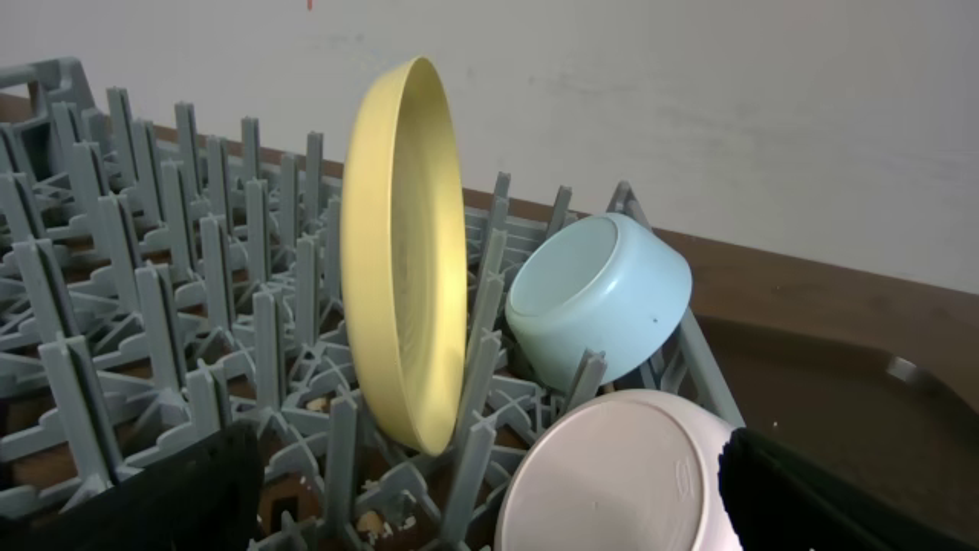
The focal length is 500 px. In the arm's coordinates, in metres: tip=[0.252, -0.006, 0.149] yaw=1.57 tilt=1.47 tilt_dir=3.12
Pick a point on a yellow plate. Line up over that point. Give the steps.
Yellow plate: pixel (403, 222)
Spot straight below the gripper: below the image
Gap right in the image ≈ -0.040 m
Gap up in the image ≈ 0.186 m
Image right, in the arm's axes = (cos(yaw), sin(yaw)) = (cos(1.57), sin(1.57)) = (0.001, 1.000)
Image up, in the arm's axes = (-sin(yaw), cos(yaw)) = (-1.000, 0.001)
Move = gap right × image right + gap up × image up = -0.040 × (0.001, 1.000) + 0.186 × (-1.000, 0.001) = (-0.186, -0.040) m
Target = tip + move = (0.252, -0.006) + (-0.186, -0.040) = (0.066, -0.046) m
Distance to move = √((-0.186)² + (-0.040)²) = 0.190 m
Lined up before moving (within 0.02 m)? 0.190 ≥ 0.02, so no
